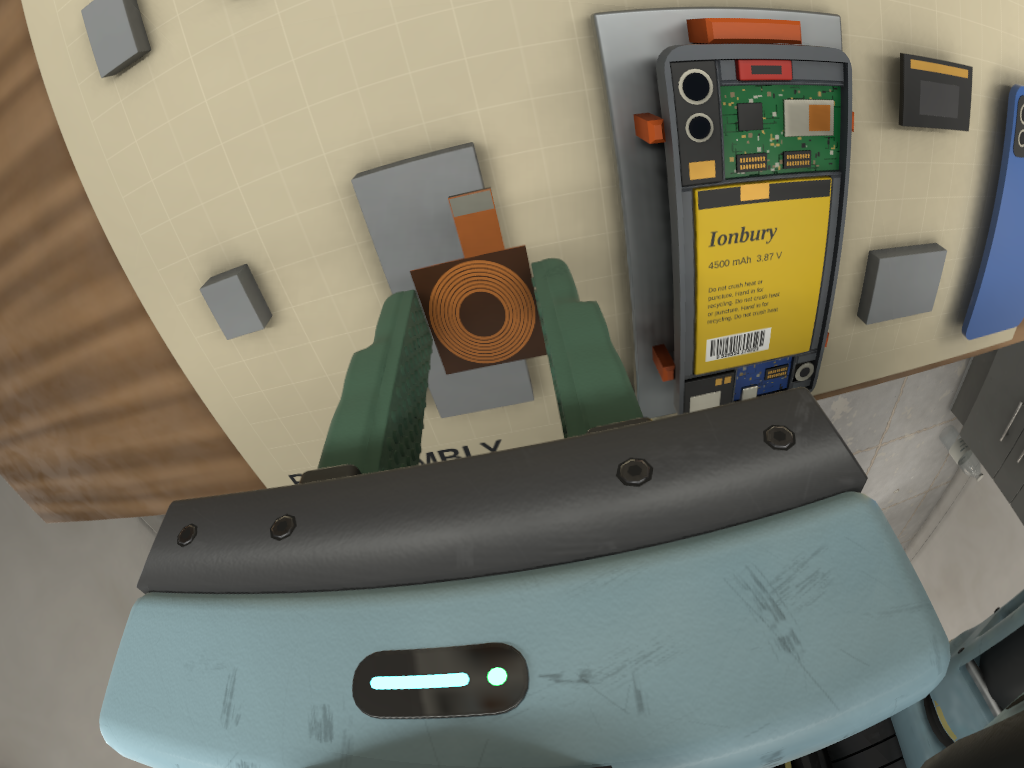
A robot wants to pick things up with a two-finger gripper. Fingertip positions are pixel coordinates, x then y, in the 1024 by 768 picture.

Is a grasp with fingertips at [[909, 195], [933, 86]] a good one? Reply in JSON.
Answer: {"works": false, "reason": "finger_hits_object"}

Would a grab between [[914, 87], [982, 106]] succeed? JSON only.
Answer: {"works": false, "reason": "finger_hits_object"}

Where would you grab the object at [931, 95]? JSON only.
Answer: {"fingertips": [[921, 144], [925, 33]]}

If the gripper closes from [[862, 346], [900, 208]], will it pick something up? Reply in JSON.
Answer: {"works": true}

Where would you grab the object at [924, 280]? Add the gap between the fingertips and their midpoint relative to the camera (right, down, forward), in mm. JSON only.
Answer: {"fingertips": [[888, 327], [910, 227]], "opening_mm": 63, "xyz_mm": [211, -57, 203]}

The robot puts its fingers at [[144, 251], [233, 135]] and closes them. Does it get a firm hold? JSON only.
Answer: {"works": false, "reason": "misses"}

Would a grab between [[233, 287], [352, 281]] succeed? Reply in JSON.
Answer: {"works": false, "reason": "finger_hits_object"}

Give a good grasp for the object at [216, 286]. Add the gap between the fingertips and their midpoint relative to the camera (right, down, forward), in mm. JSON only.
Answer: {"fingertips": [[203, 310], [279, 284]], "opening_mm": 45, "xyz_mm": [-122, -38, 193]}

